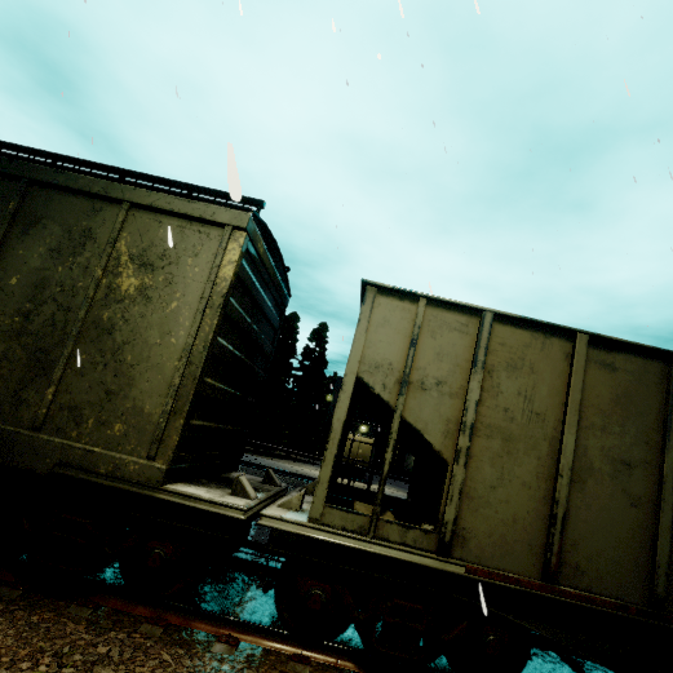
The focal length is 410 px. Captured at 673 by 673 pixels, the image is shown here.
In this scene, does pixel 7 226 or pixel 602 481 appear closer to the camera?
pixel 602 481

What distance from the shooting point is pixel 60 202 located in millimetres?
5586

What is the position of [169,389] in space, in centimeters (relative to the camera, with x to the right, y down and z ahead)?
(-188, 62, 482)

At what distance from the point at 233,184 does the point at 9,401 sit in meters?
5.42

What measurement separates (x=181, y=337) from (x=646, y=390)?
5.53 m

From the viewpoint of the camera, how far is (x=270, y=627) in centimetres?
452

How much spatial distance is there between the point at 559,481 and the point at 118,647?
189 inches

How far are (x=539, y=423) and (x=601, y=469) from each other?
845mm

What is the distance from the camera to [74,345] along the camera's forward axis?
506 centimetres

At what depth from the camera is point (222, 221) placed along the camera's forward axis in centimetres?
533

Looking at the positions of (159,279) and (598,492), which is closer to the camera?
(598,492)

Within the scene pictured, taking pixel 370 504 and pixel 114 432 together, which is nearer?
pixel 114 432

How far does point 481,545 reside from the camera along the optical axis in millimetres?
4273

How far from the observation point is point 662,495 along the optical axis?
423cm

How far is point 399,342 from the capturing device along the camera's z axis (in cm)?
492

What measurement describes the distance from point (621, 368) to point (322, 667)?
4.83 metres

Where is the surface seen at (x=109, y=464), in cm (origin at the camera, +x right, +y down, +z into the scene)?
(-248, 142, 466)

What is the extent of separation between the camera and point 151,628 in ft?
14.4

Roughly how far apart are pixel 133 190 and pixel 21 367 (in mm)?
2491

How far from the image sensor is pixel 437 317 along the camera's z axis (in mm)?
4979

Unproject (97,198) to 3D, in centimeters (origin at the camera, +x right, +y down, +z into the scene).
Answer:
(-300, -173, 558)
